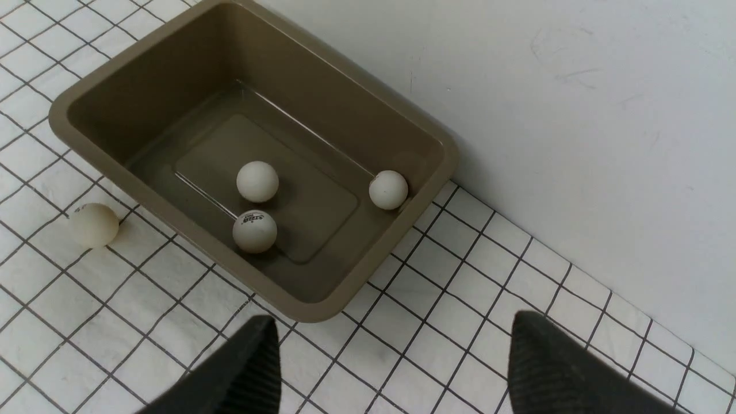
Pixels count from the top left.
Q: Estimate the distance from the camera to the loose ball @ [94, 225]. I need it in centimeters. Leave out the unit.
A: 46.5
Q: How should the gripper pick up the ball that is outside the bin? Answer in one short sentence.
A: Center the fingers on either side of the ball and close them gently so it doesn't roll away.
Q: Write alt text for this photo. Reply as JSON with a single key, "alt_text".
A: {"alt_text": "Overhead view of a brown plastic bin with three white balls inside and one pale ball beside it on a white cloth with a dark grid pattern."}
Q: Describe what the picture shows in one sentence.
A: A brown bin holding three white balls sits on a grid-patterned white surface next to a pale wall-like panel, with another ball outside the bin and two dark gripper fingers at the bottom edge.
